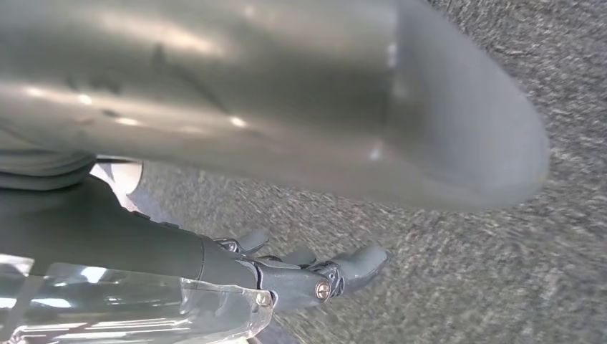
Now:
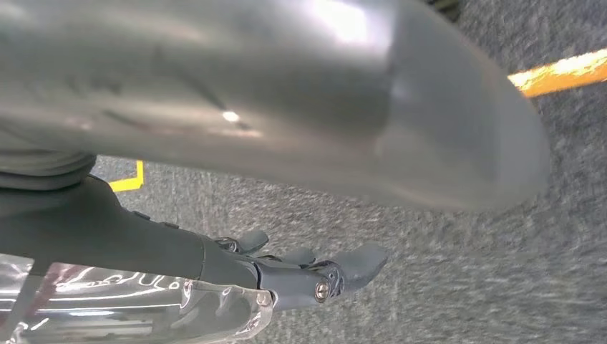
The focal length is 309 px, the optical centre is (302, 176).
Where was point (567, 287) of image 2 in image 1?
[601, 201]
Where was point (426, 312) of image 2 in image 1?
[458, 253]
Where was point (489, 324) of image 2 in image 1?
[524, 253]
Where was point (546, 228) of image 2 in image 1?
[572, 146]
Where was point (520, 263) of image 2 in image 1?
[549, 186]
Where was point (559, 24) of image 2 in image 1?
out of view
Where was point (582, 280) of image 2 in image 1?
out of view
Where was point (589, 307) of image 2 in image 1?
out of view
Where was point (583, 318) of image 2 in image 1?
out of view
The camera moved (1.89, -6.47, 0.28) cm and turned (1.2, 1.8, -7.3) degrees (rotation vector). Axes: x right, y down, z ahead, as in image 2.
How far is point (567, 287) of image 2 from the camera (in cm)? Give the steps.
Same point in image 1: (601, 201)
Lens distortion: small
With the camera's turn undone = (601, 201) rotated by (-1.2, -1.8, 7.3) degrees = (578, 243)
Shift in y = 243 - 287 = -44 px
Pixels from centre = 243 - 176 = 67 px
Depth = (focal length * move down - pixels from centre * move ahead) / shift = (309 * (-6.47) - 67 * 0.28) / (-44) = (-1999.23 - 18.76) / (-44) = -2017.99 / (-44) = 45.9 cm
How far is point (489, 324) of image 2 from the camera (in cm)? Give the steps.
Same point in image 1: (524, 253)
Lens distortion: small
With the camera's turn undone = (524, 253) rotated by (-1.2, -1.8, 7.3) degrees = (499, 285)
Shift in y = 285 - 324 = -39 px
Pixels from centre = 285 - 176 = 109 px
Depth = (focal length * move down - pixels from centre * move ahead) / shift = (309 * (-6.47) - 109 * 0.28) / (-39) = (-1999.23 - 30.52) / (-39) = -2029.75 / (-39) = 52.0 cm
